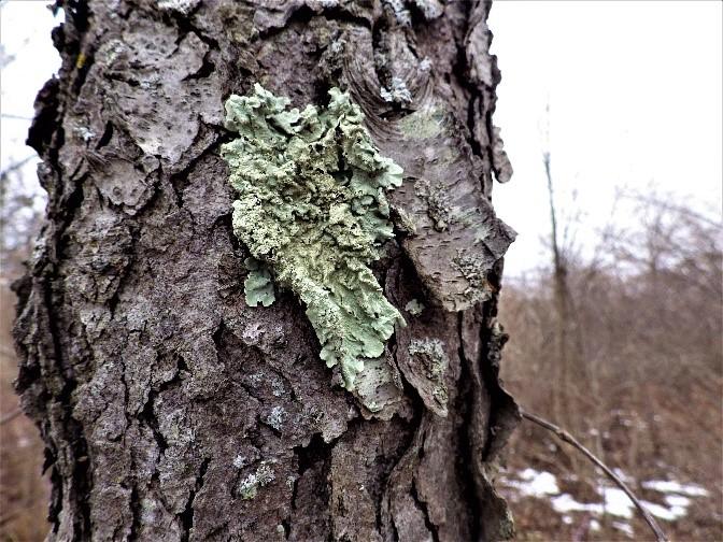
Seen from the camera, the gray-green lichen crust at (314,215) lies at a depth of 0.197m.
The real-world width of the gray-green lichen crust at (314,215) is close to 0.068m.
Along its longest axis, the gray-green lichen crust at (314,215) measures 0.125m.
